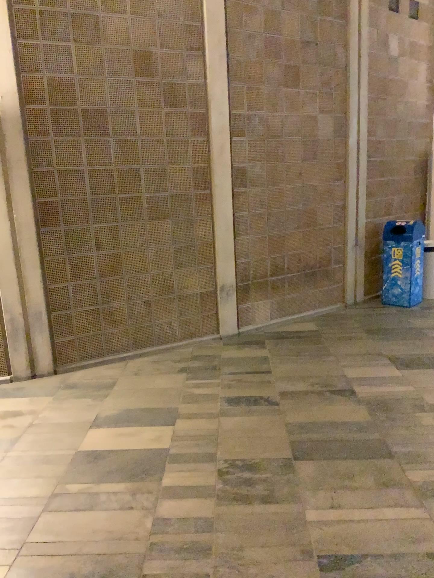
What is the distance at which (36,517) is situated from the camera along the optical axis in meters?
2.46

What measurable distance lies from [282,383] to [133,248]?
1875mm

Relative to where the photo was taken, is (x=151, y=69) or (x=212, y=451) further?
(x=151, y=69)

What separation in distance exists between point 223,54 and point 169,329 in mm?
2762

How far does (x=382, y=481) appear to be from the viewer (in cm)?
260

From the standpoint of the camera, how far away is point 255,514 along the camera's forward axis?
2396 millimetres

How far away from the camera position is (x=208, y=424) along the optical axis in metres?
3.33

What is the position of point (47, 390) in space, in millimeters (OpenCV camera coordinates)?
(-1409, 903, 4008)

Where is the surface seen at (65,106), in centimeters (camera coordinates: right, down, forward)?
(-128, -150, 408)

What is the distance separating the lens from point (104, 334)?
4586 mm

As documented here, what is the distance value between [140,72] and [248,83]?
1.14 m

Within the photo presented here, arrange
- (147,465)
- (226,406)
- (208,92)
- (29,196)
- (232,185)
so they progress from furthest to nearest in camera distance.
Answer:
(232,185), (208,92), (29,196), (226,406), (147,465)

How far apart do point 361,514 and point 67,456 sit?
5.81ft

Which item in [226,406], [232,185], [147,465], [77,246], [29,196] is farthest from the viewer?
[232,185]

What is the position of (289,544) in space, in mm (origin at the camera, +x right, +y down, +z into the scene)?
(335, 1196, 2191)

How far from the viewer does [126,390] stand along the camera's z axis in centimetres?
394

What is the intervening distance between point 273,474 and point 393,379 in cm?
162

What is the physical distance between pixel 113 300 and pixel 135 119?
1684 millimetres

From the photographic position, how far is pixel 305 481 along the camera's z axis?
8.65 feet

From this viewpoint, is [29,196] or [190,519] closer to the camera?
[190,519]

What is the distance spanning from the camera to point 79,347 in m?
4.49

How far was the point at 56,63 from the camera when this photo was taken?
3.99m

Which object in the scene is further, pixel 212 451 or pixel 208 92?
pixel 208 92
